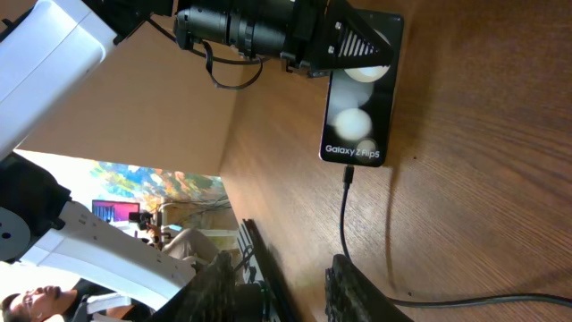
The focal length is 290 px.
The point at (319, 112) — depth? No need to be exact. Depth: 0.46 m.
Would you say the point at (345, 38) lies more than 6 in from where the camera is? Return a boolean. True
